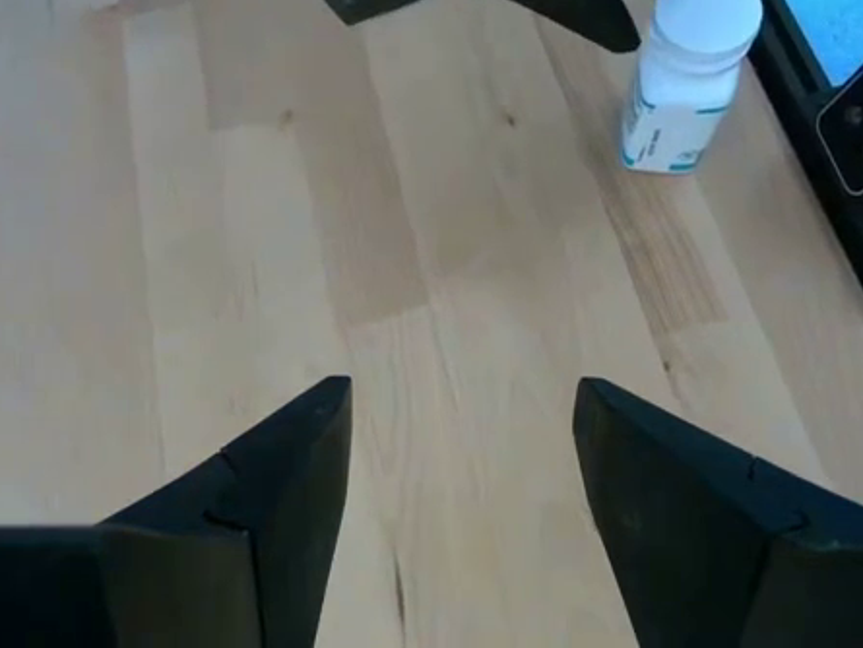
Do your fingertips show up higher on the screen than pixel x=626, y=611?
Yes.
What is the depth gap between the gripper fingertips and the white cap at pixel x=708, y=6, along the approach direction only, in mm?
The white cap at pixel x=708, y=6: 166 mm.
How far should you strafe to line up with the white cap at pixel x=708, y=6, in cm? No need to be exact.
Approximately 10 cm to the right.
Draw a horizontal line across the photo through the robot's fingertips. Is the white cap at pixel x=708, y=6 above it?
Yes.
